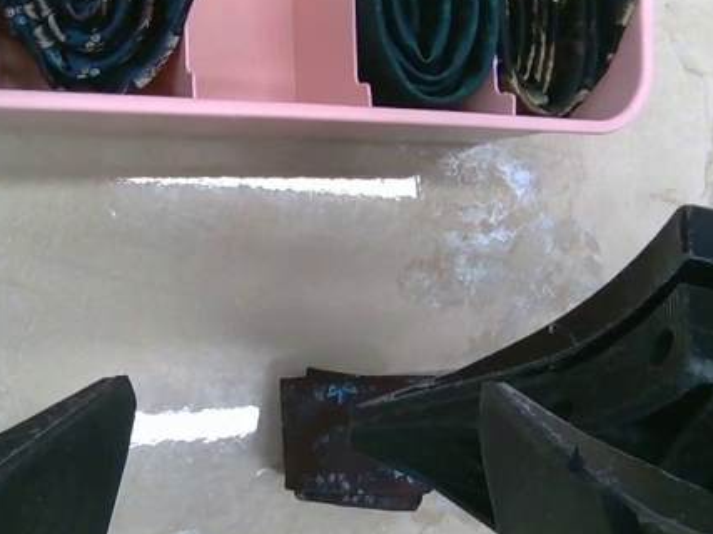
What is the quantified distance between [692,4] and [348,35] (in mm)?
267

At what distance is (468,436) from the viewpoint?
7.08 inches

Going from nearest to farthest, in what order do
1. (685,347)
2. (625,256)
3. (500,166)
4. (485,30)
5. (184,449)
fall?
(685,347)
(485,30)
(184,449)
(500,166)
(625,256)

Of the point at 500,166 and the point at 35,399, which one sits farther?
the point at 500,166

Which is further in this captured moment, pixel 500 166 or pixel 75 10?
pixel 500 166

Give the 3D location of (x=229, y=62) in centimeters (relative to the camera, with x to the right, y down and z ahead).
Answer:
(-5.5, -8.8, 28.0)

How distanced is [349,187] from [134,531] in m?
0.179

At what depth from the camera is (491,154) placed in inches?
13.28

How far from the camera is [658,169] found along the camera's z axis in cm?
38.4

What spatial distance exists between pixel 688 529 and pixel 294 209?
0.242 m

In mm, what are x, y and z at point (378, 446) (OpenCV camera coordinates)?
(7, 57, 204)

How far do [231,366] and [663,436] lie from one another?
0.189m

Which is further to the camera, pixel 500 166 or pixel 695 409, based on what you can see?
pixel 500 166

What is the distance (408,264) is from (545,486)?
0.719 ft

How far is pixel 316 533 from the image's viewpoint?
0.992ft

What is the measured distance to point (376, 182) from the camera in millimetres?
311

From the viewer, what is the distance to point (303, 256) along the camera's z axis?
297 millimetres

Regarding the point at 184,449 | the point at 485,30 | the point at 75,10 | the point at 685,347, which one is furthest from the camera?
the point at 184,449

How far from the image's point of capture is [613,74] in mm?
274

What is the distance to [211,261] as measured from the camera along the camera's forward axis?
28.0 cm

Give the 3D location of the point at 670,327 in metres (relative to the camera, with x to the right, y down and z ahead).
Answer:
(0.063, 0.012, 0.132)

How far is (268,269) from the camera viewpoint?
29.1 cm

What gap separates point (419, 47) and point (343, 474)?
0.554 ft
